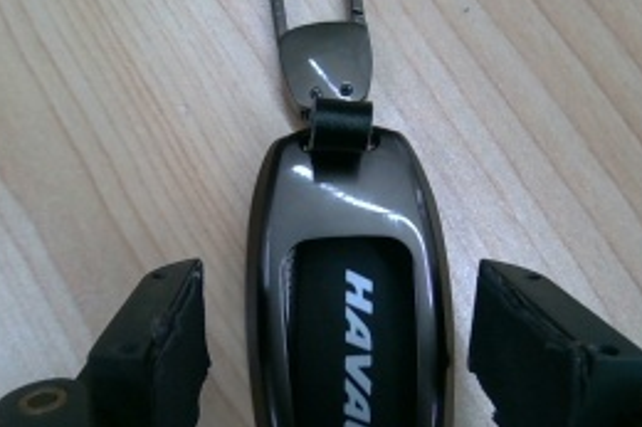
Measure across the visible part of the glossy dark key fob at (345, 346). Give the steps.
Physical size ~ 3.8 cm
Edge pixels: (250, 349), (448, 343)
Size in the image = sqrt((448 - 250)**2 + (349 - 343)**2) = 198 px
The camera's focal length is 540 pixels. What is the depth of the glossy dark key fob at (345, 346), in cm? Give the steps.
Distance from the camera = focal length * physical size / size in the image = 540 * 3.8 / 198 = 10.4 cm
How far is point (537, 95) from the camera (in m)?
0.13
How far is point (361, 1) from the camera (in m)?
0.13
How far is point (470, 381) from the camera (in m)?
0.12
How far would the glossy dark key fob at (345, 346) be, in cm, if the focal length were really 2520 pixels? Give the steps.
Distance from the camera = focal length * physical size / size in the image = 2520 * 3.8 / 198 = 48.4 cm
